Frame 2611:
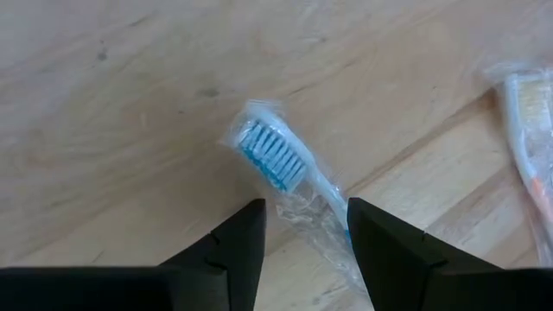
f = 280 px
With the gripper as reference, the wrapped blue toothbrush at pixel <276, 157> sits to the left.
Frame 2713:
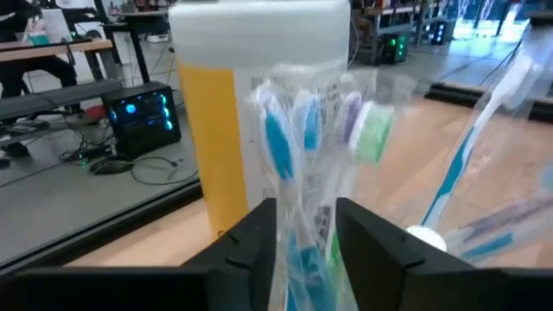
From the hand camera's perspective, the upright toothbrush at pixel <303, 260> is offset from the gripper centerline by 3.3 cm down.
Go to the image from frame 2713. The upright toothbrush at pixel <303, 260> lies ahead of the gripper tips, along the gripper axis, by 0.9 cm.
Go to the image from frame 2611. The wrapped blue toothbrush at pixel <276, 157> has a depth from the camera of 9.8 cm.
